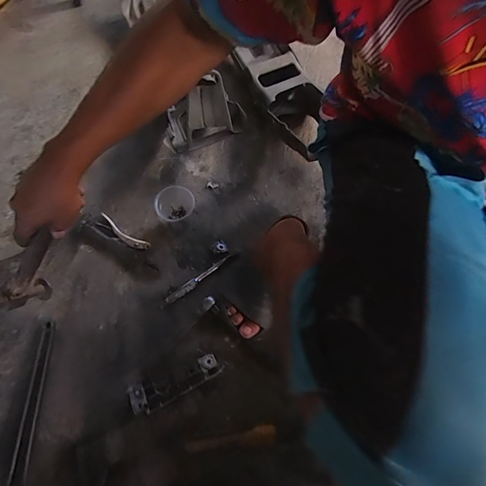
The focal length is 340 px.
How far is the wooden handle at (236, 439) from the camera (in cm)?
58.5
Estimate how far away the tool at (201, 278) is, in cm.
68.3
